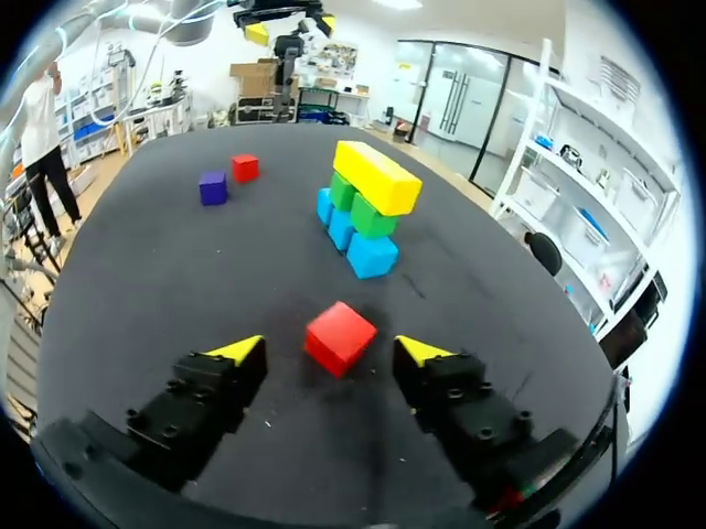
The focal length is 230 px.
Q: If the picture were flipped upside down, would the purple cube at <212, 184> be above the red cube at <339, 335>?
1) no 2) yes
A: 1
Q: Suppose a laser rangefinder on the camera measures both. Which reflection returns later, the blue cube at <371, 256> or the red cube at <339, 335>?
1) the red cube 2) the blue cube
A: 2
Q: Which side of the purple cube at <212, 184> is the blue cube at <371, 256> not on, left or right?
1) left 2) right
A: 1
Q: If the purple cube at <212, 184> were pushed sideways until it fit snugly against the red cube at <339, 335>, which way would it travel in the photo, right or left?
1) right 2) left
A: 1
